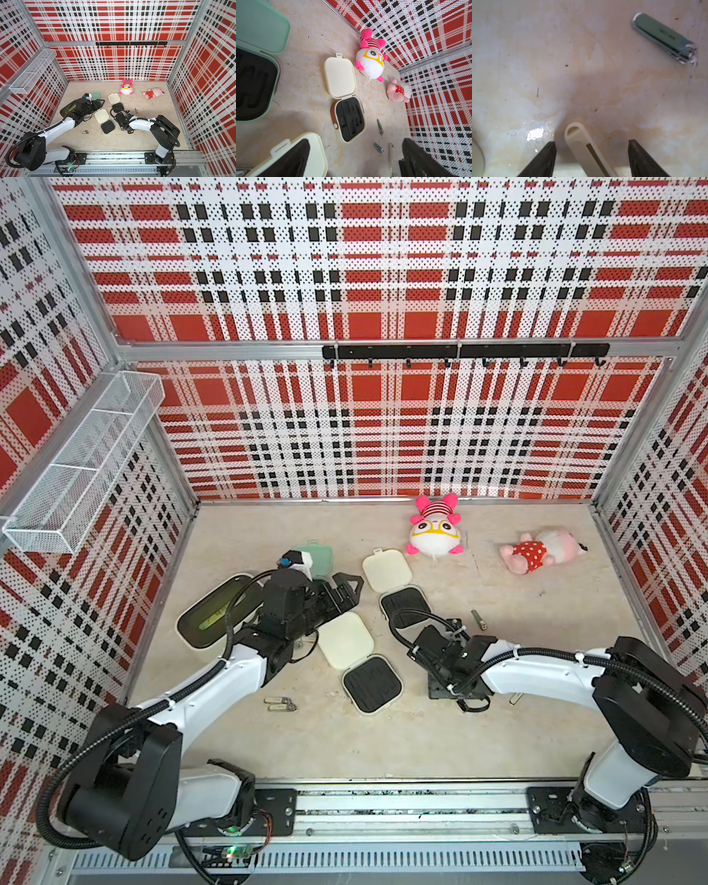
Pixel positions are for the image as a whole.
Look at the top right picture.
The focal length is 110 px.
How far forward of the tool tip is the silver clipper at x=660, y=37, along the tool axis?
1.3 in

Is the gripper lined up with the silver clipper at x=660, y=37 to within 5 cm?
no

